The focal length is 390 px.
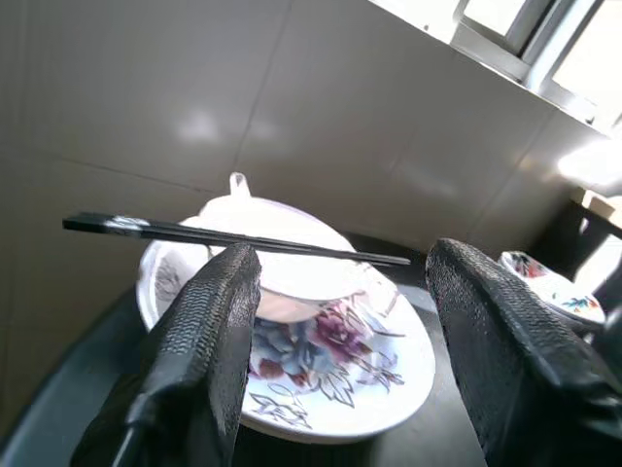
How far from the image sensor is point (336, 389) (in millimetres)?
258

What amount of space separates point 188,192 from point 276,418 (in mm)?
298

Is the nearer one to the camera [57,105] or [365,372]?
[365,372]

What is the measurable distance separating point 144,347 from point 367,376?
245 millimetres

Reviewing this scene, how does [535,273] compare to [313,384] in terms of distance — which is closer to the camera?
[313,384]

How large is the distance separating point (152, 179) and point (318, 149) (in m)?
0.187

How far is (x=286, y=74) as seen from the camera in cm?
39.8

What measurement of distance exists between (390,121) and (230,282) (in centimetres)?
43.1

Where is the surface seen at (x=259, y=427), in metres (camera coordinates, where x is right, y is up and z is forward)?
(-0.026, -0.099, 0.197)

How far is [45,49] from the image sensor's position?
12.76 inches

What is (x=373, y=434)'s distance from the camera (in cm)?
22.3

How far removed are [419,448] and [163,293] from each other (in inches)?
7.67

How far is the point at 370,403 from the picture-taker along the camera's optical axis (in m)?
0.254

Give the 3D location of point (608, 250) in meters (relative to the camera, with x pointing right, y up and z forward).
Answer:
(0.455, -0.031, 0.592)

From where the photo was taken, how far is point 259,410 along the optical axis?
21.4cm

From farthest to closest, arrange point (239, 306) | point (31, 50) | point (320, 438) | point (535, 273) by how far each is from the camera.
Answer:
point (535, 273), point (31, 50), point (320, 438), point (239, 306)

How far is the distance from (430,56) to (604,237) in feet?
1.357

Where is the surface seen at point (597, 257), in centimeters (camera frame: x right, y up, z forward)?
(44.5, -4.2, 60.3)

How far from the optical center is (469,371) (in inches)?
3.03

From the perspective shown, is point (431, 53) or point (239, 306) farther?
point (431, 53)

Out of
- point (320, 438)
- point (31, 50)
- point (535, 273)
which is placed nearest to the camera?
point (320, 438)

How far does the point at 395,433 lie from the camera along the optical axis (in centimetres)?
25.7

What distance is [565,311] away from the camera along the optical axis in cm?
43.4
